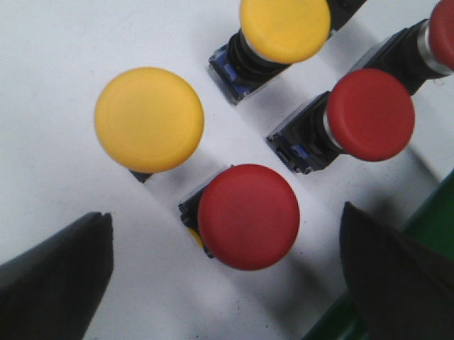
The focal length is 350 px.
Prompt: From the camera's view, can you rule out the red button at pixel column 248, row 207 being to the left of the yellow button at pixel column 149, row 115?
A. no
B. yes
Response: B.

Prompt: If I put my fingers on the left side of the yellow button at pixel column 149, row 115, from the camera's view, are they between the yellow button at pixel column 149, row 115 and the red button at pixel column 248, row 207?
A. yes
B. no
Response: B.

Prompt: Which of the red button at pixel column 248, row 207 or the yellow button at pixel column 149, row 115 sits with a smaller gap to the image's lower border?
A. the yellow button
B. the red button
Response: B.

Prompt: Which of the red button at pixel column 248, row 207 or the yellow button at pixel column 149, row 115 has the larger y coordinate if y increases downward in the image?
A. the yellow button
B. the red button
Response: B.

